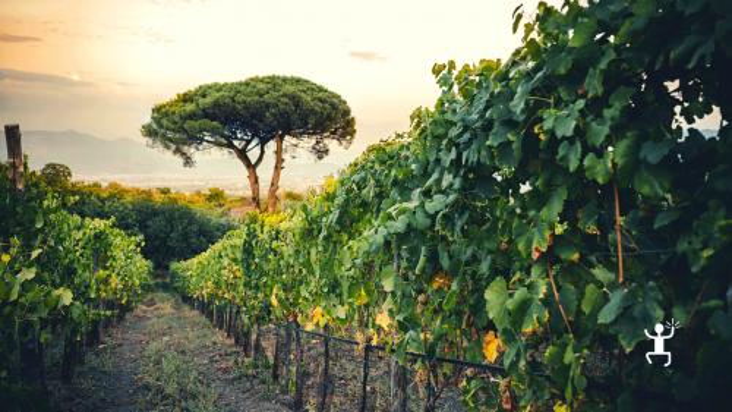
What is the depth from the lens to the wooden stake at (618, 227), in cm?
178.1
